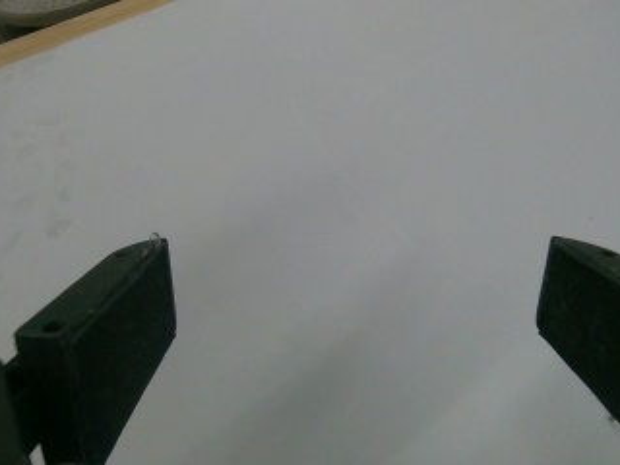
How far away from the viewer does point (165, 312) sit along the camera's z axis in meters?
0.09

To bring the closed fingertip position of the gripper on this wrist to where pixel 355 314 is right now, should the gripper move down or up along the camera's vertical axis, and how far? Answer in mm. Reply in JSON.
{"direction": "down", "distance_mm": 26}

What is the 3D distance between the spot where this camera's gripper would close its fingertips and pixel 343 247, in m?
0.07

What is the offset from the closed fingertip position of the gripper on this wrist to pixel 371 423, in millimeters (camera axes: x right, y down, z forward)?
(10, 57, 27)

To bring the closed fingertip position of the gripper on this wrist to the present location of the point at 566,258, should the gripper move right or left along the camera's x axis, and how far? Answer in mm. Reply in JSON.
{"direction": "right", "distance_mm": 43}

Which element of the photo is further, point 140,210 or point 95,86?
point 95,86

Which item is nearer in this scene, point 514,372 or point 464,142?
point 514,372

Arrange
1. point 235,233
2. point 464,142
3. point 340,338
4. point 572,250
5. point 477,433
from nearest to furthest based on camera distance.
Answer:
1. point 572,250
2. point 477,433
3. point 340,338
4. point 235,233
5. point 464,142

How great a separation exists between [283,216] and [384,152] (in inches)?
2.54

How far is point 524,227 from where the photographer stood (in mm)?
183

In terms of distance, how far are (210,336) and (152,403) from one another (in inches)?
1.22

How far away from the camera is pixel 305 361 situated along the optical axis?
154 mm

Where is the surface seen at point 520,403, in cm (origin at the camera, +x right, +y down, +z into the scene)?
(7.0, 5.7, 14.0)

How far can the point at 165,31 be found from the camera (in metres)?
0.31

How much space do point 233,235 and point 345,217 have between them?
0.05 meters

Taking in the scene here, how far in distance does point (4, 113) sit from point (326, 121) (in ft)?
0.68

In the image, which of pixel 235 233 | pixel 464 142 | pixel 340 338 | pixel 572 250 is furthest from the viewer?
pixel 464 142

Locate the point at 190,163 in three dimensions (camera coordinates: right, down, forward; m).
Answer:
(-0.064, -0.037, 0.225)

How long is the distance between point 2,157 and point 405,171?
0.23 metres

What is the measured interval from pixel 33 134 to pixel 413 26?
25.7cm

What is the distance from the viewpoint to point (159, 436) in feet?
0.47

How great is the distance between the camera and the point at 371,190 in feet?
0.67

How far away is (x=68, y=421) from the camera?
0.06 meters

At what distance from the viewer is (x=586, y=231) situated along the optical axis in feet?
0.59

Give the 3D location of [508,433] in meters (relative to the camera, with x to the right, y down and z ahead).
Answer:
(0.064, 0.065, 0.135)

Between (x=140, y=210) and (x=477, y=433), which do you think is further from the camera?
(x=140, y=210)

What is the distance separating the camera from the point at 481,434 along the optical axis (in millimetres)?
135
